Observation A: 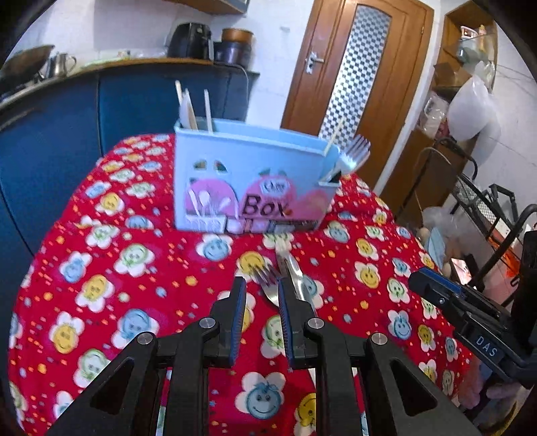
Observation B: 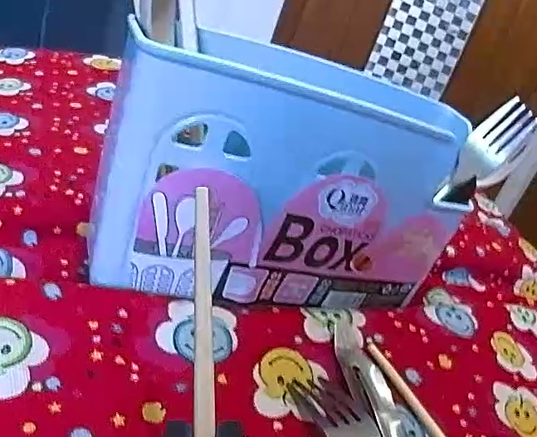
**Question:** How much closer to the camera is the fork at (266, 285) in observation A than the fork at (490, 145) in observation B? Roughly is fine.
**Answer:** 91 millimeters

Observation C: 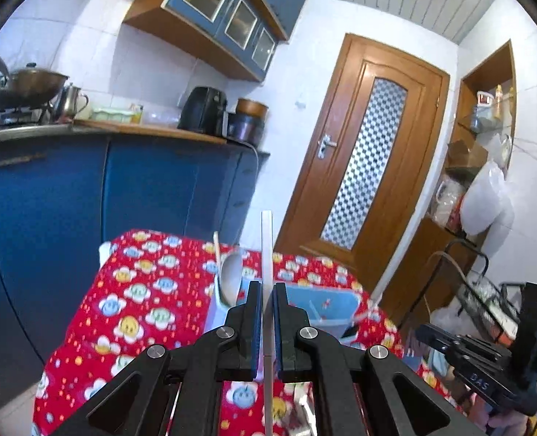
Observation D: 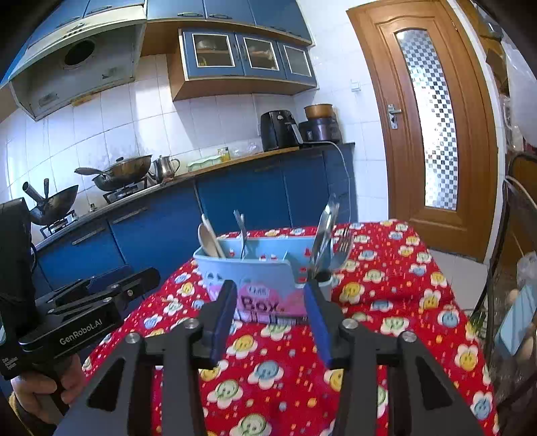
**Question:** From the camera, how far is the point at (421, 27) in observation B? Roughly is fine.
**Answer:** Approximately 1447 millimeters

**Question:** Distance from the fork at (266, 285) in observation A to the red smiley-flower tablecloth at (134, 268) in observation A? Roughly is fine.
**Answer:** Approximately 127 millimeters

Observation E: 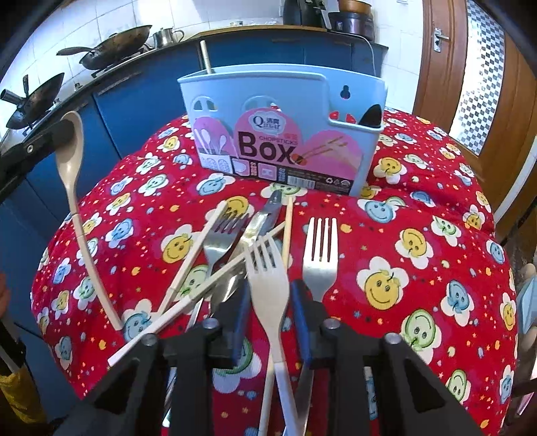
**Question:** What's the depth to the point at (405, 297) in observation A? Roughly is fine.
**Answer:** Approximately 203 millimeters

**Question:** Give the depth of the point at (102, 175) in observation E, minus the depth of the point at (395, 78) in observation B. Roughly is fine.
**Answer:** -999 millimeters

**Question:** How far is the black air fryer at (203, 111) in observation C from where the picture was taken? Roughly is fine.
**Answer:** Approximately 1086 millimeters

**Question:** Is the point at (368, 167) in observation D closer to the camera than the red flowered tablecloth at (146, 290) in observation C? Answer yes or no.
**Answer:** No

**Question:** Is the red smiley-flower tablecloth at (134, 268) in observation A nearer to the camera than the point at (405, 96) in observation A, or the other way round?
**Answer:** The red smiley-flower tablecloth at (134, 268) in observation A

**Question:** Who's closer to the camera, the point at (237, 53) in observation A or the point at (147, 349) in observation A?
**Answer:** The point at (147, 349) in observation A

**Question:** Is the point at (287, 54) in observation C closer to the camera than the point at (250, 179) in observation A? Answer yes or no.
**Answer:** No

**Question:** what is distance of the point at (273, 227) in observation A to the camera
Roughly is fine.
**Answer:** Approximately 245 millimeters

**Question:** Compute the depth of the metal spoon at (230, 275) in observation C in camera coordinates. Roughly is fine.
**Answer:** Approximately 226 millimeters

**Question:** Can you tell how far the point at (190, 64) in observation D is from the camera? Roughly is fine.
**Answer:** Approximately 768 millimeters

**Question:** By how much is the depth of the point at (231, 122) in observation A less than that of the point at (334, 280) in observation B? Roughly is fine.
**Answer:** 48 millimeters

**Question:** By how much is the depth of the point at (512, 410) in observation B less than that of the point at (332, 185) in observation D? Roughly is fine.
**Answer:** 1113 millimeters

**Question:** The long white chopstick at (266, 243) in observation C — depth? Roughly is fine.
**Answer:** Approximately 135 millimeters

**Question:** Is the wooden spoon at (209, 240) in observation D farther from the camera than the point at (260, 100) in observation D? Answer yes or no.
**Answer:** No

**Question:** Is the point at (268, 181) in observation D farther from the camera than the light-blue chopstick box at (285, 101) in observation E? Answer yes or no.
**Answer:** Yes

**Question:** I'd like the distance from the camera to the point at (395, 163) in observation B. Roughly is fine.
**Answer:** Approximately 223 millimeters

